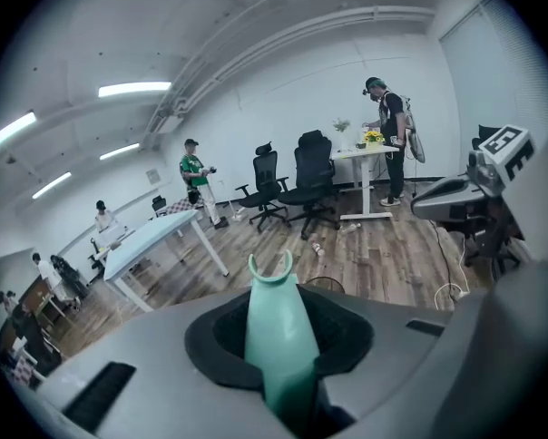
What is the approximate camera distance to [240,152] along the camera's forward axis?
2978 mm

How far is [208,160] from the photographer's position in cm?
350.4

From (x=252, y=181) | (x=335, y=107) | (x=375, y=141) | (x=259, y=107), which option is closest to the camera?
(x=375, y=141)

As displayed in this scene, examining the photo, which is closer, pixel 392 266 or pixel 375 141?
pixel 392 266

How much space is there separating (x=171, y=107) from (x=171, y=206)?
2561mm

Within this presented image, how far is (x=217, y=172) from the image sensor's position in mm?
3600

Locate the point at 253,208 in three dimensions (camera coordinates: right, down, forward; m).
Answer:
(-0.436, -0.242, 2.894)

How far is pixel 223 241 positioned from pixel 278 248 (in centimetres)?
96.6

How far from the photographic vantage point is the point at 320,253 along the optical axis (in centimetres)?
116.3

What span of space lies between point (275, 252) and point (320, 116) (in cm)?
231.0

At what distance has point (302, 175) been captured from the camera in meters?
1.697

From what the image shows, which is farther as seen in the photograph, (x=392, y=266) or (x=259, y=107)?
(x=259, y=107)

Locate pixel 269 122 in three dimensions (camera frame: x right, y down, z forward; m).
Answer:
(-0.084, -1.900, 2.355)

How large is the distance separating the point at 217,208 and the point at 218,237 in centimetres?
205.8

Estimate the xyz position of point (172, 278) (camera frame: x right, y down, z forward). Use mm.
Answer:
(-1347, 795, 1505)

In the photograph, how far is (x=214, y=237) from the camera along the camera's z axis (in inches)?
87.79

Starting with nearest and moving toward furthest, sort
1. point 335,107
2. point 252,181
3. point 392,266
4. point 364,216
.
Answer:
point 392,266, point 364,216, point 335,107, point 252,181

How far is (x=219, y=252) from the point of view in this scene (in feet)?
5.797

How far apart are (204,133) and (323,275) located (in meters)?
4.109

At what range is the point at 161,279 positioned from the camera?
1550mm

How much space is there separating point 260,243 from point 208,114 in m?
3.472

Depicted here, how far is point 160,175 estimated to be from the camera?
4299 millimetres

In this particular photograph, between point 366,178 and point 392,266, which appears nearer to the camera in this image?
point 392,266
